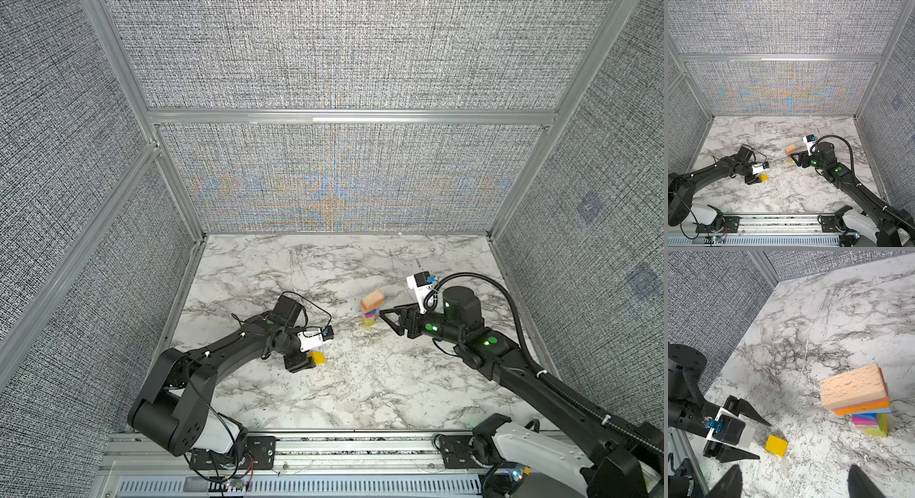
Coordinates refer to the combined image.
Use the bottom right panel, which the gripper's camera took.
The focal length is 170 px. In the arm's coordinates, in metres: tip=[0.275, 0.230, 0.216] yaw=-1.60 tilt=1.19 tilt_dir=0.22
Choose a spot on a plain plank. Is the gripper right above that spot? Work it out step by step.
Plain plank: pixel (852, 386)
Where the gripper would land: (870, 496)
Error right in the image: about 0.035 m, ignoring height (the point only appears left of the landing spot because of the viewpoint)
Error up in the image: about 0.074 m
Image right, in the arm's axes = (cos(yaw), sin(yaw)) = (cos(-1.60), sin(-1.60)) = (-0.029, -1.000)
Image up, in the arm's axes = (-sin(yaw), cos(yaw)) = (1.000, -0.029)
Move = error right * image right + error up * image up = 0.035 * (-0.029, -1.000) + 0.074 * (1.000, -0.029) = (0.073, -0.037) m
New position = tip + move = (0.275, 0.230) + (0.073, -0.037) = (0.348, 0.193) m
Length of the move = sqrt(0.073^2 + (-0.037)^2) = 0.082 m
Lined up (within 0.02 m)? 0.082 >= 0.02, so no
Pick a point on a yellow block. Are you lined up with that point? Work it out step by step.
Yellow block: pixel (776, 445)
Where the gripper would land: (870, 496)
Error right in the image: about -0.161 m
Error up in the image: about 0.089 m
Image right, in the arm's axes = (cos(yaw), sin(yaw)) = (cos(-1.60), sin(-1.60)) = (-0.029, -1.000)
Image up, in the arm's axes = (-sin(yaw), cos(yaw)) = (1.000, -0.029)
Move = error right * image right + error up * image up = -0.161 * (-0.029, -1.000) + 0.089 * (1.000, -0.029) = (0.094, 0.158) m
New position = tip + move = (0.275, 0.230) + (0.094, 0.158) = (0.369, 0.388) m
Length of the move = sqrt(0.094^2 + 0.158^2) = 0.184 m
Lined up (within 0.02 m)? 0.184 >= 0.02, so no
